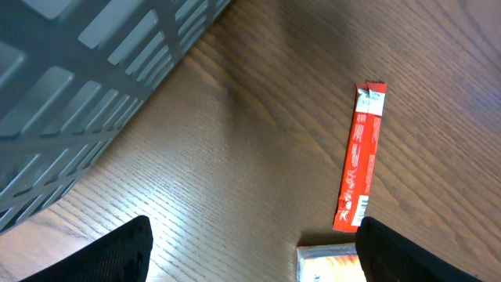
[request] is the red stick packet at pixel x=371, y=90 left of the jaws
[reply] No
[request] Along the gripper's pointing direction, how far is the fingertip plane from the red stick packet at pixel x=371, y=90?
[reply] The fingertips would come level with the red stick packet at pixel x=371, y=90 after a forward move of 187 mm.
